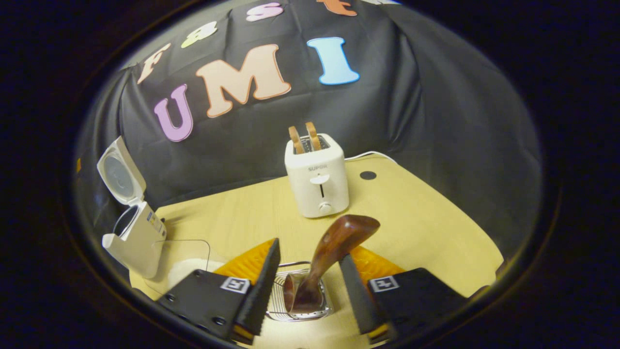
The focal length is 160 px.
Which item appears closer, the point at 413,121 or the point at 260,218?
the point at 260,218

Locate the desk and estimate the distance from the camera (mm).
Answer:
(426, 228), 253 mm

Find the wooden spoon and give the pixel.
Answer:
[330,257]

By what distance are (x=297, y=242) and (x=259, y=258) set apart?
222 millimetres

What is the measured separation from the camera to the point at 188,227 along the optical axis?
15.20 inches

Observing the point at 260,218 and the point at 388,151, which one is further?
the point at 388,151

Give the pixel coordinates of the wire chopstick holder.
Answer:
(278, 303)

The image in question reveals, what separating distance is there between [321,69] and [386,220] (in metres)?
0.653

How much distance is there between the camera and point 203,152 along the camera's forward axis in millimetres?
605

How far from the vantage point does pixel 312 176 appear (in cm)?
30.0

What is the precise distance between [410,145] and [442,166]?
0.725 feet

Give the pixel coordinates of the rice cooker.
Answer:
(131, 232)

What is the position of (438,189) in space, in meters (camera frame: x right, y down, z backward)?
(0.698, 0.070, -0.626)

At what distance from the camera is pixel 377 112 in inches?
22.71

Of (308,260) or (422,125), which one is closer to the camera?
(308,260)

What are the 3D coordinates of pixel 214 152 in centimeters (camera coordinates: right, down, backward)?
(-44.5, -13.4, -61.8)

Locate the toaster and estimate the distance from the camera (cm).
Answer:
(317, 181), 29.8 cm

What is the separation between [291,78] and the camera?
0.502m

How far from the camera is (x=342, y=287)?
193 millimetres

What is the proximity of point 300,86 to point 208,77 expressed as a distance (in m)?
0.423

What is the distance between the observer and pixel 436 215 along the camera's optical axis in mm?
269

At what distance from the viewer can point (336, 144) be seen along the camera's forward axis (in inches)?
13.52
